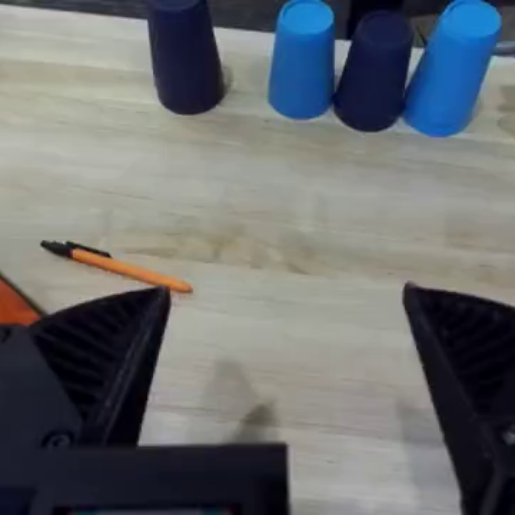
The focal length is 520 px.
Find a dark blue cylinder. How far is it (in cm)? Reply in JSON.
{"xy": [374, 79], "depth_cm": 50.8}
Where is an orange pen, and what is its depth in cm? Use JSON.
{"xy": [67, 249], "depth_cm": 47.9}
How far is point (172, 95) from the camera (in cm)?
54.8
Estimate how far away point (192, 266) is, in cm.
48.3
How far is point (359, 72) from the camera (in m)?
0.509
